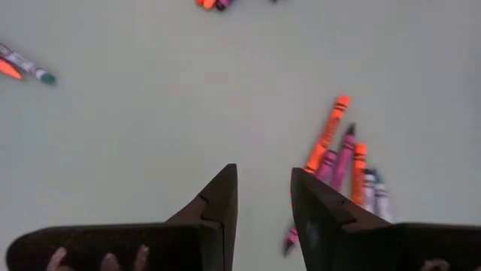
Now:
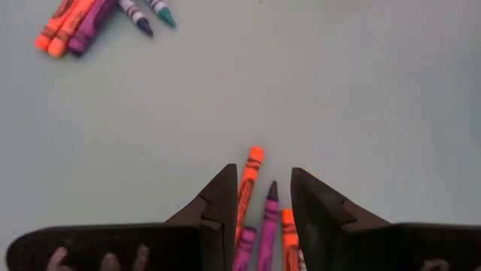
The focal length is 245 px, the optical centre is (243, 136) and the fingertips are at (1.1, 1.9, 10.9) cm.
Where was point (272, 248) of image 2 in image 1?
[346, 167]
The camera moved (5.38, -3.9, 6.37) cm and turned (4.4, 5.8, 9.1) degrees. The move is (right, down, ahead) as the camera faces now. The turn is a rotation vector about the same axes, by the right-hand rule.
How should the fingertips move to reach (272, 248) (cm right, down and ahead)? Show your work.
Same point in image 1: (346, 167)
Lens distortion: small
Without the rotation = (346, 167) rotated by (-4.4, -5.8, -9.1) degrees = (324, 170)
Shift in y = 170 - 248 = -78 px
Pixels from centre = 170 - 136 = 34 px
Depth = (focal length · move down - pixels from centre · move ahead) / shift = (245 · (-3.9) - 34 · 6.37) / (-78) = (-955.5 - 216.58) / (-78) = -1172.08 / (-78) = 15.0 cm
Right of the camera = (x - centre x) · depth / focal length = (272 - 243) · 15.0 / 245 = 1.8 cm
Down from the camera = (y - centre y) · depth / focal length = (248 - 136) · 15.0 / 245 = 6.9 cm
Offset = (right, down, depth) - fingertips = (1.8, 6.9, 15.0) - (1.1, 1.9, 10.9) = (0.7, 5.0, 4.1) cm
Would the fingertips close on that exact spot? no
